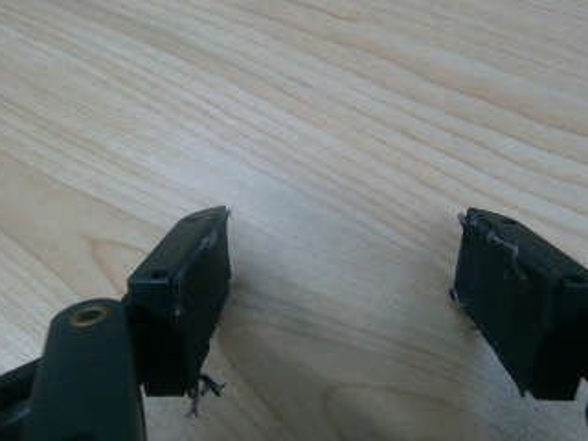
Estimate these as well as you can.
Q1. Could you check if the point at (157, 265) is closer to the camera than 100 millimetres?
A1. Yes.

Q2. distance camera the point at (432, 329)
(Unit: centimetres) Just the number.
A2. 10.3

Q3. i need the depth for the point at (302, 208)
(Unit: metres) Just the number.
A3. 0.121

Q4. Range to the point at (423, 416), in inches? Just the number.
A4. 3.7

